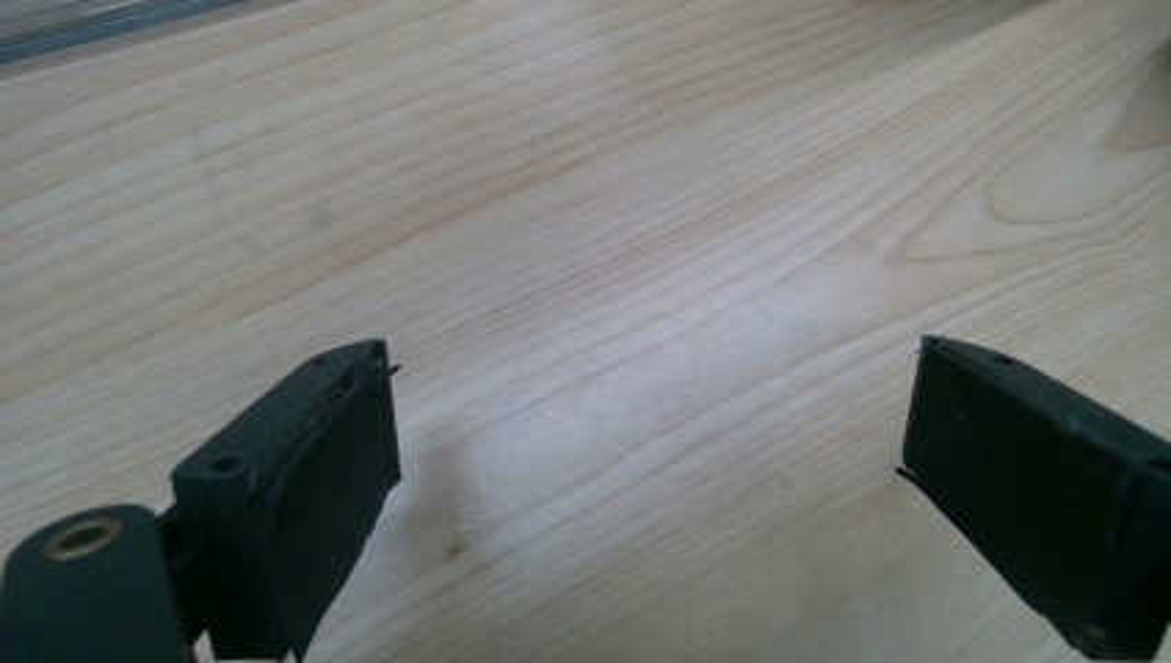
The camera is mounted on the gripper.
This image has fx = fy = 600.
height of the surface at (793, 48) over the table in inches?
About 0.0 inches.
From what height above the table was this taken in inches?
About 4.7 inches.
